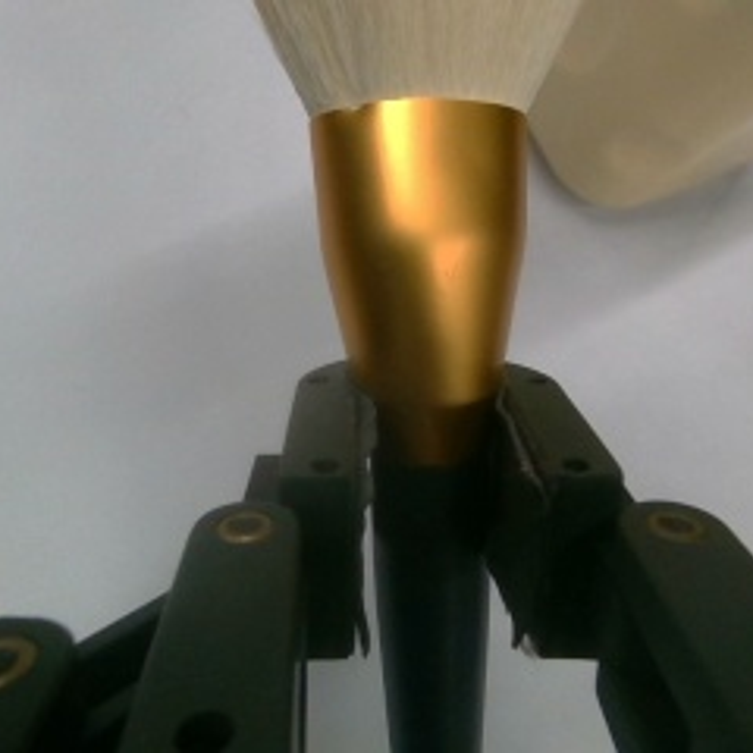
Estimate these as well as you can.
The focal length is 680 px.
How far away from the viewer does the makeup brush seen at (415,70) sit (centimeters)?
About 6.5 centimeters
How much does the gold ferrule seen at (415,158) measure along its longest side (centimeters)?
About 3.8 centimeters
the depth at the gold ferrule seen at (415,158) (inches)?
About 2.7 inches
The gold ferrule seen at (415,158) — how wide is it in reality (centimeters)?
About 2.0 centimeters
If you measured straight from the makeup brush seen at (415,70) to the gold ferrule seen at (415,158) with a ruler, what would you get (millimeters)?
About 8 millimeters
